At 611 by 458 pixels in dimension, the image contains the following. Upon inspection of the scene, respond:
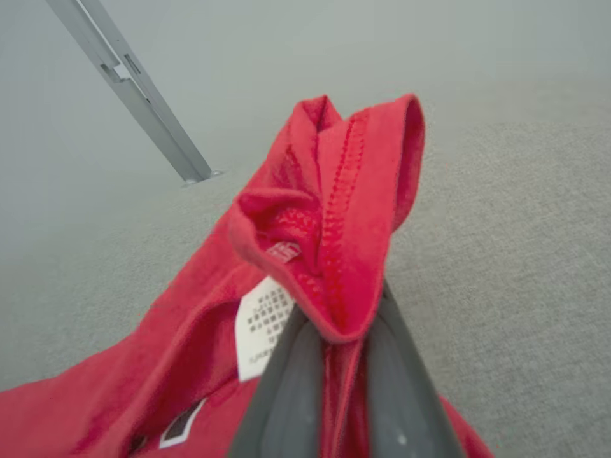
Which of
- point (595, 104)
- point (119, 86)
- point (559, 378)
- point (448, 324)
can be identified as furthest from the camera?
point (119, 86)

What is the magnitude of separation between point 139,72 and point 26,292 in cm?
43.0

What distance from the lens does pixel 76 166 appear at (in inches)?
28.20

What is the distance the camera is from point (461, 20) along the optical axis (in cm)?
53.1

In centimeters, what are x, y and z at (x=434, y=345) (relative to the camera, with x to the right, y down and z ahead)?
(6.9, 6.2, 16.1)

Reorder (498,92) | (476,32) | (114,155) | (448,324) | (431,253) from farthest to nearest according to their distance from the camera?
(114,155)
(476,32)
(498,92)
(431,253)
(448,324)

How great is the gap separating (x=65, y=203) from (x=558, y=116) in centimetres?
94.8

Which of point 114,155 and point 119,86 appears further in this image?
point 114,155

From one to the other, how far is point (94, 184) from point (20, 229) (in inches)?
10.41

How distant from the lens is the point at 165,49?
1.870ft

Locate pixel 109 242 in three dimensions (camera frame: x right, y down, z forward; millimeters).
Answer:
(-221, 15, 372)

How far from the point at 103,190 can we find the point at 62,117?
17.3cm

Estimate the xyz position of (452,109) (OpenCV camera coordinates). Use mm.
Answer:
(163, -132, 331)

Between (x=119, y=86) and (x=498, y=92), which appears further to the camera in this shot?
(x=119, y=86)

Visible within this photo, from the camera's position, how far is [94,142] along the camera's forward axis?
68.3 cm

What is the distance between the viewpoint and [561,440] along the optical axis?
119mm

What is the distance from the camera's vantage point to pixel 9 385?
0.257 metres

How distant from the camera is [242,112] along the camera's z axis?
643mm

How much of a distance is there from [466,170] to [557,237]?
0.090 meters

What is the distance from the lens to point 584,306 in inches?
5.82

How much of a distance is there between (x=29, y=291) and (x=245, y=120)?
0.453 metres

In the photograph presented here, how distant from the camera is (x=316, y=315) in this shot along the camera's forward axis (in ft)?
0.252

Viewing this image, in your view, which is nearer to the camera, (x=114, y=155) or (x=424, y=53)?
(x=424, y=53)
